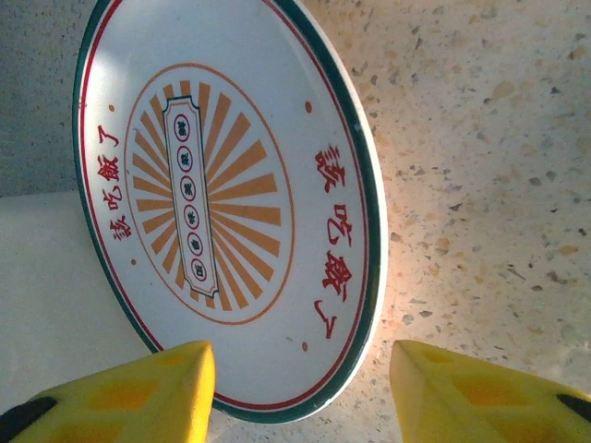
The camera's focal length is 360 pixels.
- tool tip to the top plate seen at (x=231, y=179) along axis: 0.067 meters.
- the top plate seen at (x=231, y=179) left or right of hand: Left.
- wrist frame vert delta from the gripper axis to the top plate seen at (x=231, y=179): 0.025 meters up.
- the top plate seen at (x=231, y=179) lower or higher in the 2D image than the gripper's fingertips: Higher.
